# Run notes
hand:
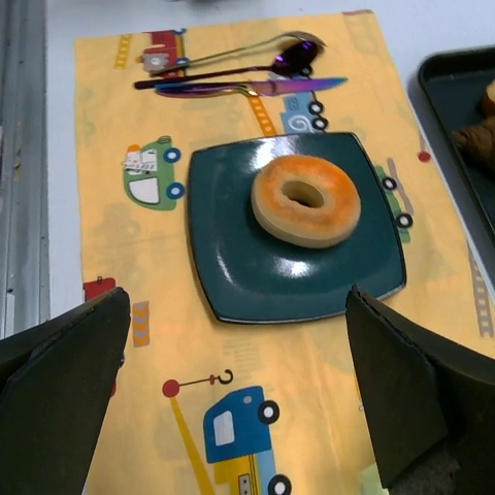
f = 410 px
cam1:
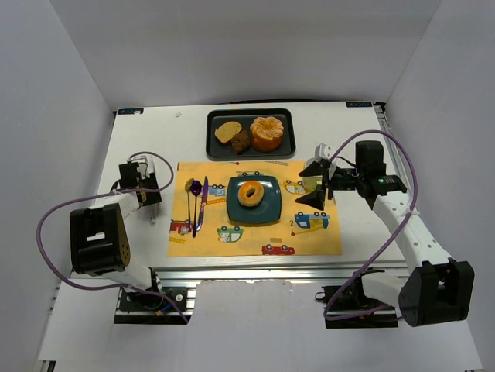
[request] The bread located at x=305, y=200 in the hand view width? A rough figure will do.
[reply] It's about 4 in across.
